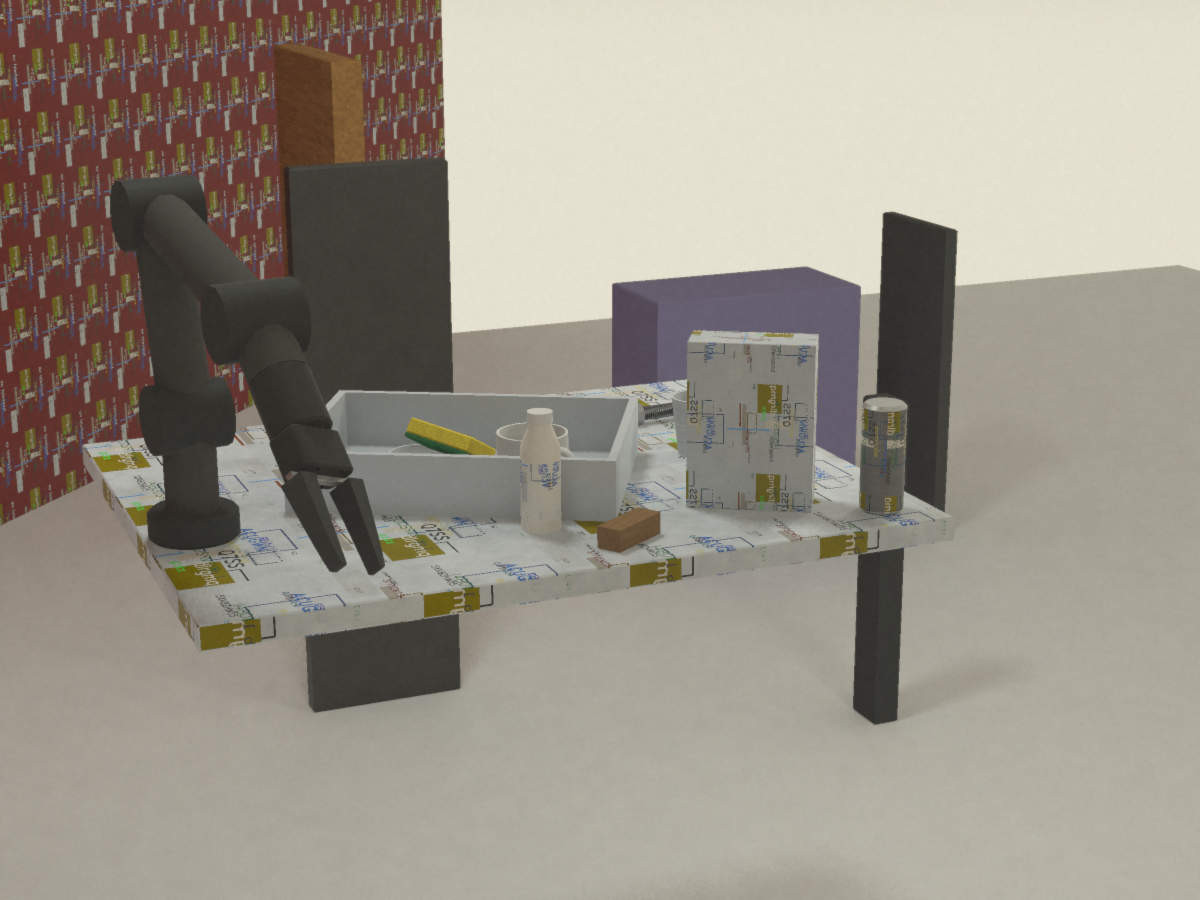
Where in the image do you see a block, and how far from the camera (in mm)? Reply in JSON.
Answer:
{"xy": [628, 530], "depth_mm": 2280}

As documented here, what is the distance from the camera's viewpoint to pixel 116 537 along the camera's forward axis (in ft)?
16.299

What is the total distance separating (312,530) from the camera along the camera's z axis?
190.5cm

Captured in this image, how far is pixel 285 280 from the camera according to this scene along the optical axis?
202.6 centimetres

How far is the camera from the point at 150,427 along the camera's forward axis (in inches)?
89.63

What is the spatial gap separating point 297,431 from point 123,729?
2088mm

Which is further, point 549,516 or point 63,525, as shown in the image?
point 63,525

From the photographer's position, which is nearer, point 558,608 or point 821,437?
point 558,608

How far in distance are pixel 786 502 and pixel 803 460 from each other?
0.186ft

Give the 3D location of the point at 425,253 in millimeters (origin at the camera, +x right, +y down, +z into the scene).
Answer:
(-327, -368, 3772)

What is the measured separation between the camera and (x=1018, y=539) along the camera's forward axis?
4928 mm

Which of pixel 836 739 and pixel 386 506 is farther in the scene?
pixel 836 739

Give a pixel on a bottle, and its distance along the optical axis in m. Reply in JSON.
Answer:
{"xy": [540, 474], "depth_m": 2.319}

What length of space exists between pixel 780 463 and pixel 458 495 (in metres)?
0.386

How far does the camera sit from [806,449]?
239.1cm

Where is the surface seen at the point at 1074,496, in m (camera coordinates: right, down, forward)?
(1.242, 0.122, 5.264)

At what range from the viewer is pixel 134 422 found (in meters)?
5.586

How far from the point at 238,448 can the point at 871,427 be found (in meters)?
0.865

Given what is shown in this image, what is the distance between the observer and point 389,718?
3.900 m
